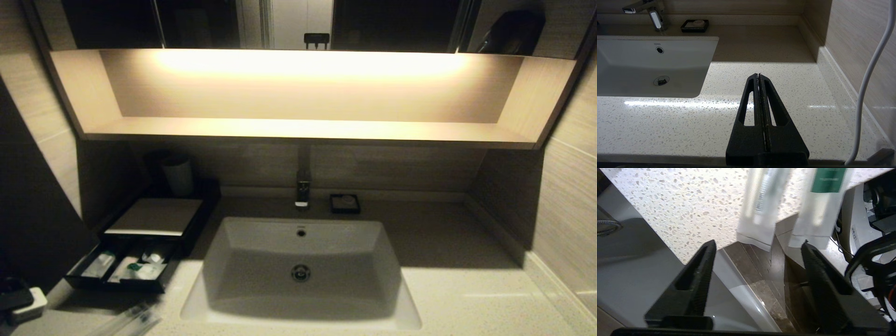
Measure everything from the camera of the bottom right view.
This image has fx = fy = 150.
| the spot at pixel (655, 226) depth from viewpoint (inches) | 7.4 |
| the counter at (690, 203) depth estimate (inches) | 6.5 |
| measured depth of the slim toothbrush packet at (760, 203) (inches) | 5.6 |
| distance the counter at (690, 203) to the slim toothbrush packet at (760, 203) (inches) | 3.1 |
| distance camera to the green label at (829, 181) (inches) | 5.0 |
